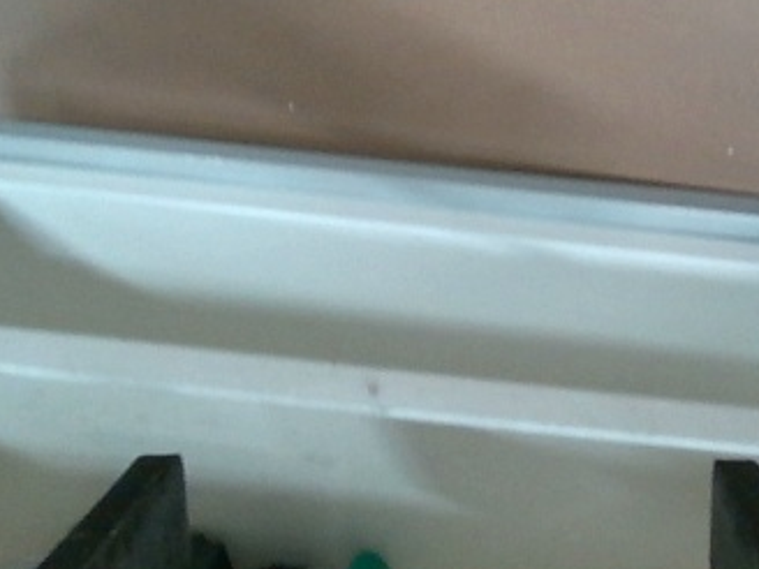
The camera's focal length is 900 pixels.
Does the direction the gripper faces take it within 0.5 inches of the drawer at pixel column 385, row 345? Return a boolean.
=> False
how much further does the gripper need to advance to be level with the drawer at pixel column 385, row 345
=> About 9.2 centimeters
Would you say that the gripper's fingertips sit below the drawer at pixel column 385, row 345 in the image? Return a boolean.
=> True
